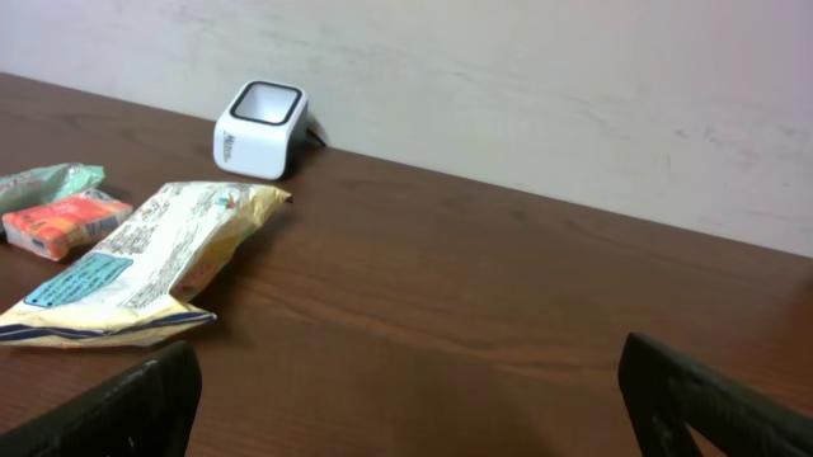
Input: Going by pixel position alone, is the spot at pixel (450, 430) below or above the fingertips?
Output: Below.
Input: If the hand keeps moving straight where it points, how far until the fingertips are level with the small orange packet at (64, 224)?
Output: 216 mm.
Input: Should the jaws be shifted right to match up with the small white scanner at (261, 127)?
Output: No.
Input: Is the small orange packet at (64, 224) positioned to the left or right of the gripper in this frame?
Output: Left.
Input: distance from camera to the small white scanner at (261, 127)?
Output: 481 mm.
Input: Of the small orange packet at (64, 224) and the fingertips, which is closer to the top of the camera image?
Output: The small orange packet at (64, 224).
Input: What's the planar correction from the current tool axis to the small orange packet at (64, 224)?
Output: Left 265 mm; down 59 mm.
